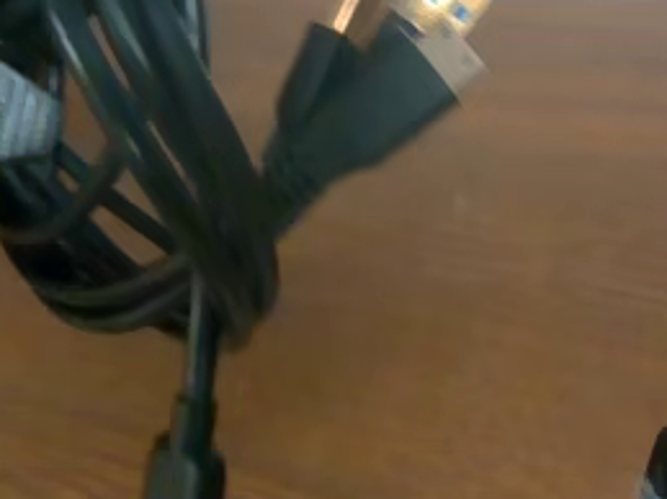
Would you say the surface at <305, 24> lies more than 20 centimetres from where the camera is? Yes
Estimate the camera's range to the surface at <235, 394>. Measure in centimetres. Approximately 43.2 centimetres
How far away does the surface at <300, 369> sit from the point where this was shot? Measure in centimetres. Approximately 43.5 centimetres
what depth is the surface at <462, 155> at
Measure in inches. Approximately 20.0 inches
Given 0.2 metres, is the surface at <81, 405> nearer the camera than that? No
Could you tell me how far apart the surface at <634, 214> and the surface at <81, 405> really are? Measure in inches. Approximately 12.2 inches
